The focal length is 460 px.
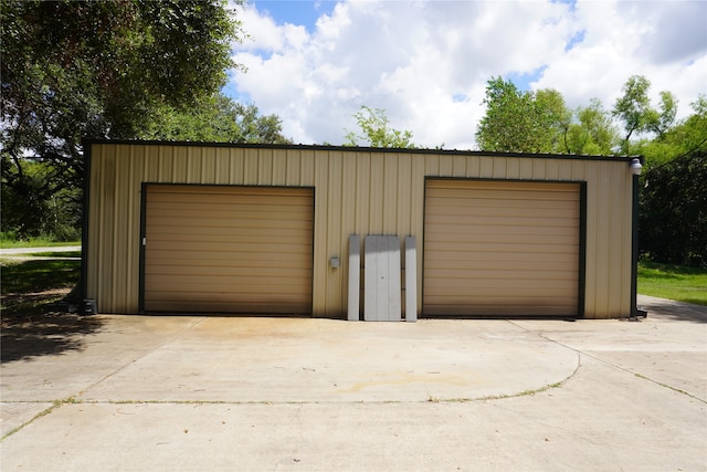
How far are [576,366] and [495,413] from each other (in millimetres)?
2051

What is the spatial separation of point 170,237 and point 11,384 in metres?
4.30

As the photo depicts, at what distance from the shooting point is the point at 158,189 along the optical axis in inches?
332

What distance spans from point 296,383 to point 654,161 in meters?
28.4

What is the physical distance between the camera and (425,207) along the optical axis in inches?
337

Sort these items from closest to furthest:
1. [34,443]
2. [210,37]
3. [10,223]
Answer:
[34,443] < [210,37] < [10,223]

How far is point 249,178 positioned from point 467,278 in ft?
14.6

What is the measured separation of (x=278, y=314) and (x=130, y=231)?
121 inches

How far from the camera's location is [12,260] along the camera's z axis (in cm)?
1809

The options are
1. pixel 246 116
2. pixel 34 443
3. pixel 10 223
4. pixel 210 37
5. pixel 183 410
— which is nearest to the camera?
pixel 34 443

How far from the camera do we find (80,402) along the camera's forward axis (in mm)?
3924

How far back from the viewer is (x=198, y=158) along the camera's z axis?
8.29 metres

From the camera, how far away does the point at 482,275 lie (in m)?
8.67

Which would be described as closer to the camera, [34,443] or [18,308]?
[34,443]

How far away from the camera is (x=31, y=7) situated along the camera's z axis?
18.4 feet

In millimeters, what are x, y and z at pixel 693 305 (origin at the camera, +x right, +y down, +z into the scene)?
(7920, 1623, 10719)

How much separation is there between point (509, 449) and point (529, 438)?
28 cm

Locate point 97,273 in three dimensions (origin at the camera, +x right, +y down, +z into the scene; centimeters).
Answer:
(-459, 67, 824)

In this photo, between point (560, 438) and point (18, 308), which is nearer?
point (560, 438)

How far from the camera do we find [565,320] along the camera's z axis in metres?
8.58

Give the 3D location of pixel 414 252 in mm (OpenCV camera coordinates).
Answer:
(1104, 298, 8281)

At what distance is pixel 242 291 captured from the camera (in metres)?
8.49

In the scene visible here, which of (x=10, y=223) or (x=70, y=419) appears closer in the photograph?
(x=70, y=419)
